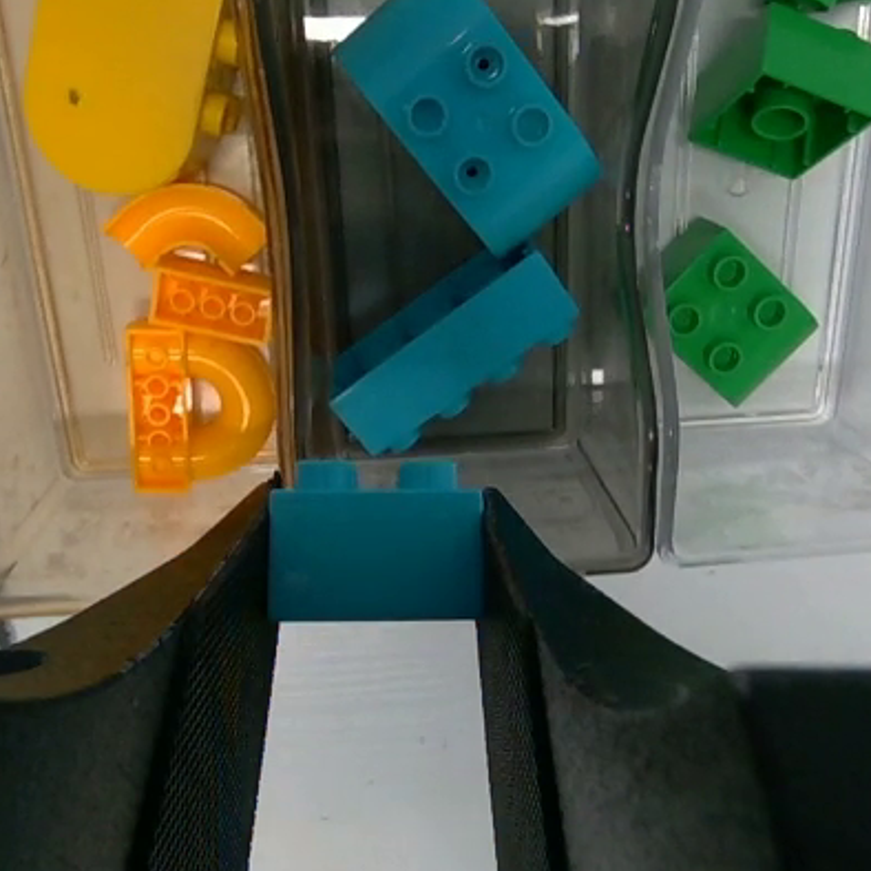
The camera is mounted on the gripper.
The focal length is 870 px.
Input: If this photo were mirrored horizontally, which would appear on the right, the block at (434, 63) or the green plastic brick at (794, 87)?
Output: the block
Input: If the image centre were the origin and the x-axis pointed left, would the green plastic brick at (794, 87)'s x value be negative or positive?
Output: negative
